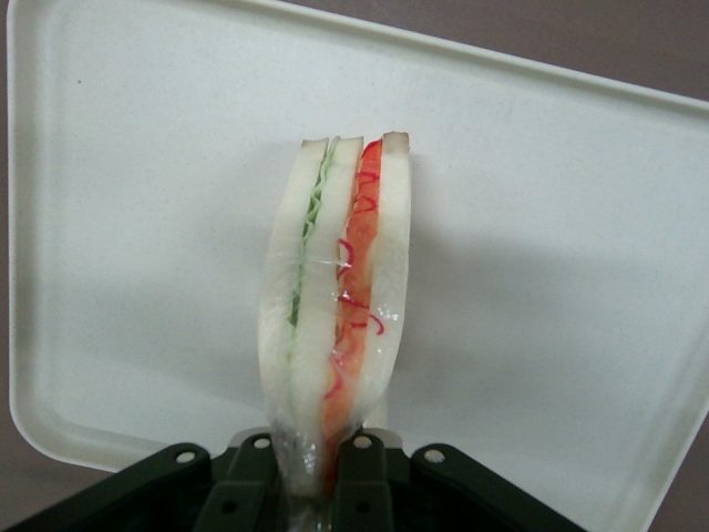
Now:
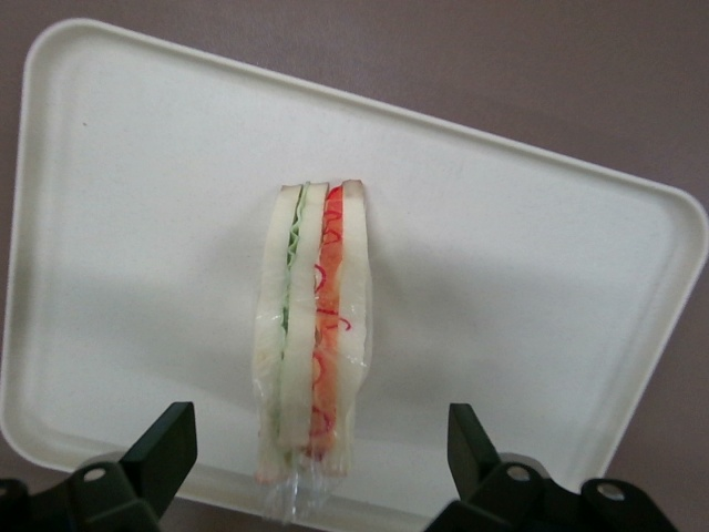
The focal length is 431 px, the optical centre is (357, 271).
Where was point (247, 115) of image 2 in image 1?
[260, 60]
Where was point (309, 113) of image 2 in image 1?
[331, 53]
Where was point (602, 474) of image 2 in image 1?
[681, 462]
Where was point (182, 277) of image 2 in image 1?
[196, 252]
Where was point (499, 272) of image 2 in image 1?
[557, 230]
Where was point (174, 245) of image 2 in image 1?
[186, 216]
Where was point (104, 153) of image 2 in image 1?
[103, 114]
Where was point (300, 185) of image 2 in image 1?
[326, 140]
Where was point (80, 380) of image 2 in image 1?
[94, 369]
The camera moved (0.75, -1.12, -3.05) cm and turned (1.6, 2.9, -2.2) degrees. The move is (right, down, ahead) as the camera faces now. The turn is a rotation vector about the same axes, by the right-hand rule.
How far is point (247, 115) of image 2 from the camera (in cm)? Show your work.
Same point in image 1: (260, 60)
Lens distortion: small
With the camera's turn undone = (260, 60) rotated by (-1.6, -2.9, 2.2) degrees = (246, 68)
Disparity in y = 68 − 115 = -47 px
Pixels from centre = 68 − 271 = -203 px
Depth = (focal length × move down − pixels from centre × move ahead) / disparity = (431 × (-1.12) − (-203) × (-3.05)) / (-47) = (-482.72 − 619.15) / (-47) = -1101.87 / (-47) = 23.4 cm
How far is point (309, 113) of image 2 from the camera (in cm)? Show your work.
Same point in image 1: (331, 53)
Lens distortion: small
With the camera's turn undone = (331, 53) rotated by (-1.6, -2.9, 2.2) degrees = (318, 66)
Disparity in y = 66 − 113 = -47 px
Pixels from centre = 66 − 271 = -205 px
Depth = (focal length × move down − pixels from centre × move ahead) / disparity = (431 × (-1.12) − (-205) × (-3.05)) / (-47) = (-482.72 − 625.25) / (-47) = -1107.97 / (-47) = 23.6 cm
